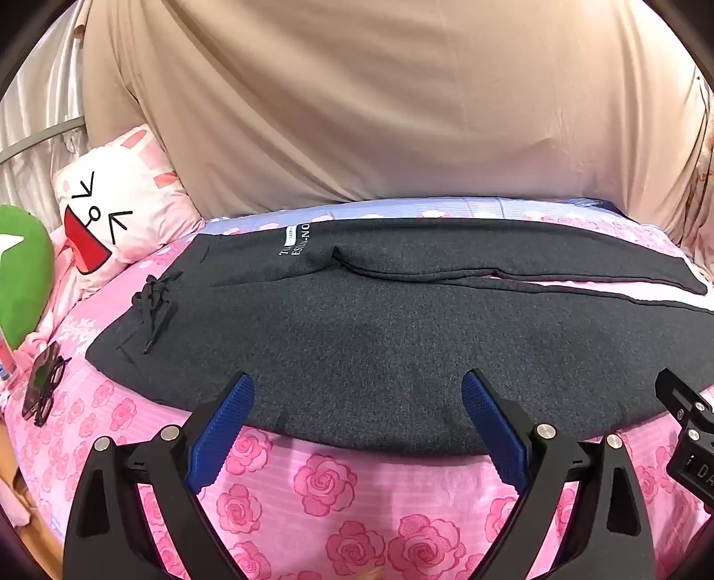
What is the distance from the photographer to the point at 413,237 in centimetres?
34.6

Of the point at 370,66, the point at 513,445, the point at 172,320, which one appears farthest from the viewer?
the point at 370,66

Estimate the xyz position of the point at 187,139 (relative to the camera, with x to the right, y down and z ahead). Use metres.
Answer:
(-0.378, -0.352, 0.443)

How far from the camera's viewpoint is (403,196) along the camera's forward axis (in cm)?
50.1

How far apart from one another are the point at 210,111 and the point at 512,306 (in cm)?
59.8

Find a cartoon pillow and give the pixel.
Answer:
(121, 210)

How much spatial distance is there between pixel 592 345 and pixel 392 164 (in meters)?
0.412

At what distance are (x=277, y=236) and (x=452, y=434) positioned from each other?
356 mm

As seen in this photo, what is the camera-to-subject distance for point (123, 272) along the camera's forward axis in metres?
0.438

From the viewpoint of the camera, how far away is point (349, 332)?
0.741 ft

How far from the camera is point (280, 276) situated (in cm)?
30.1

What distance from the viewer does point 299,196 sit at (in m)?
0.534

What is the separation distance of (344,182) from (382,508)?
51.2 cm

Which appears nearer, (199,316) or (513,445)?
(513,445)

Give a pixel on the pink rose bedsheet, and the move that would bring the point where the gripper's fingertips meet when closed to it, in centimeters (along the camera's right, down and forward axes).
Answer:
(326, 482), offset (-1.7, 6.4, -0.5)

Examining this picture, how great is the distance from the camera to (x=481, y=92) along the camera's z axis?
303 millimetres

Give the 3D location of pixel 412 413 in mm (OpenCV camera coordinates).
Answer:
(33, 71, 159)

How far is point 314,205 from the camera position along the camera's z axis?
21.55 inches

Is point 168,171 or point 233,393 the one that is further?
point 168,171
